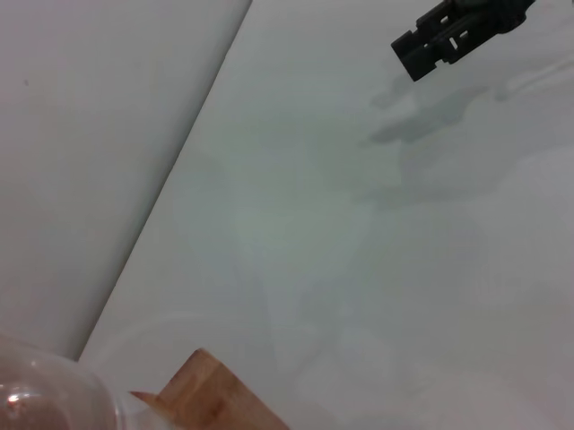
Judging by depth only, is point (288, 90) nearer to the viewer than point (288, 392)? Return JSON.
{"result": false}

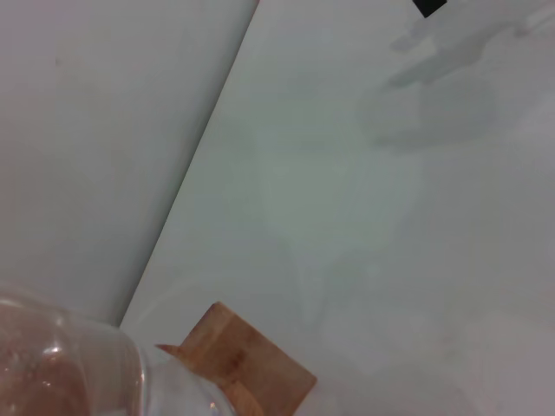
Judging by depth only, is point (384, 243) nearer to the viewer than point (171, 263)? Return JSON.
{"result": true}

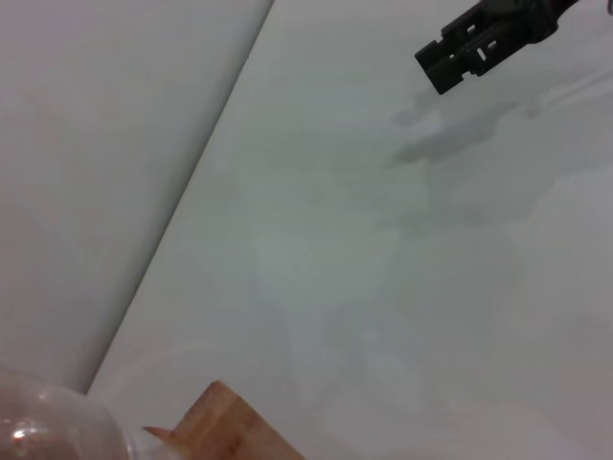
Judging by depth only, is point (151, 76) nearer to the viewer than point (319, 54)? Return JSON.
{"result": true}

